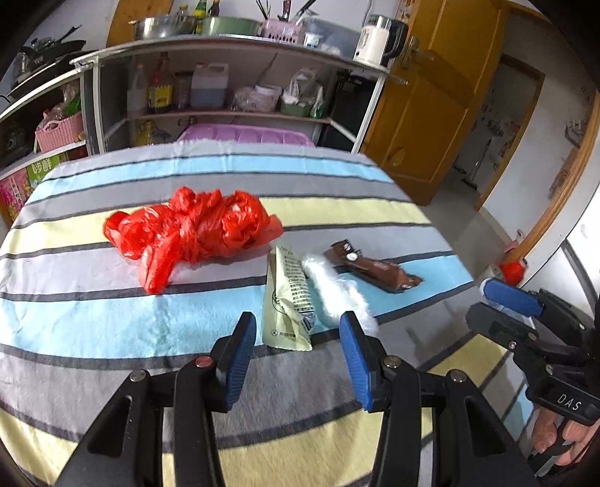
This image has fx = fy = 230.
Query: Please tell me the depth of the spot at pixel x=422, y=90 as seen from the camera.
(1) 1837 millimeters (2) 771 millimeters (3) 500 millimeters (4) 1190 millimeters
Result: (2) 771 millimeters
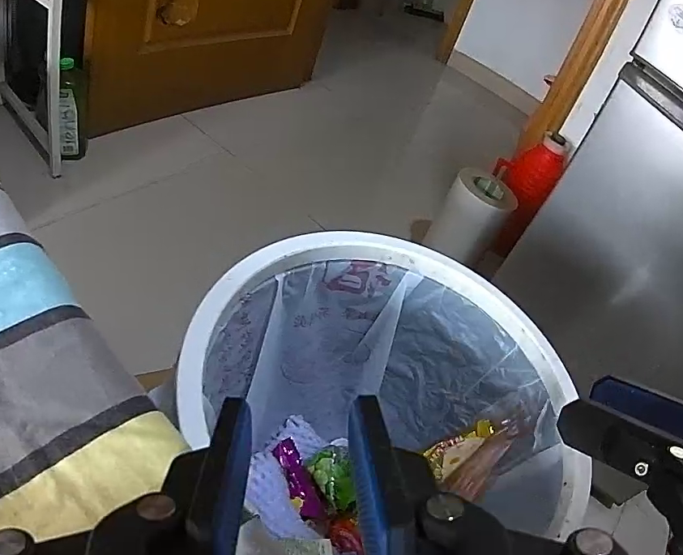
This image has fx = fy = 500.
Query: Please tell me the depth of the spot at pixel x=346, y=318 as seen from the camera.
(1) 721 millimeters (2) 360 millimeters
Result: (2) 360 millimeters
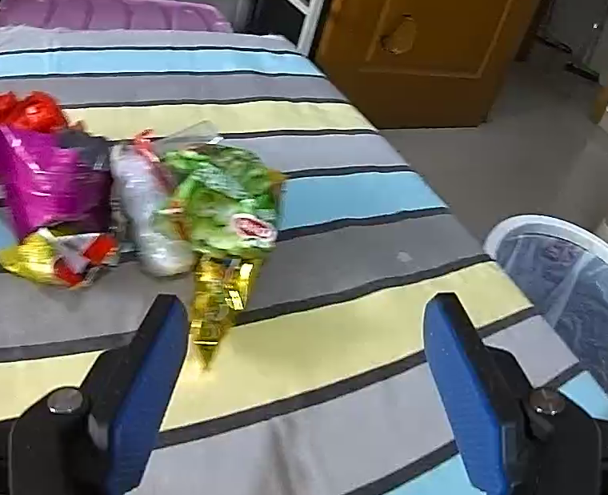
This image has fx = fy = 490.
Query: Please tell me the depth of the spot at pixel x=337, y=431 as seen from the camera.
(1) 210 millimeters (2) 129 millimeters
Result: (1) 210 millimeters
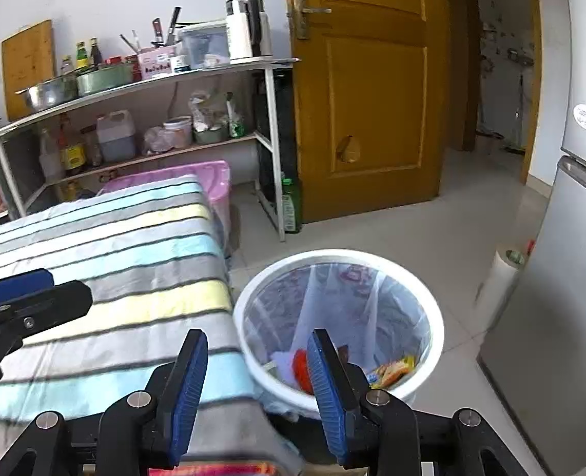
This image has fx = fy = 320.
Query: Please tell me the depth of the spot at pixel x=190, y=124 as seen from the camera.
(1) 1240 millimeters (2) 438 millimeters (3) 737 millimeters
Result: (1) 1240 millimeters
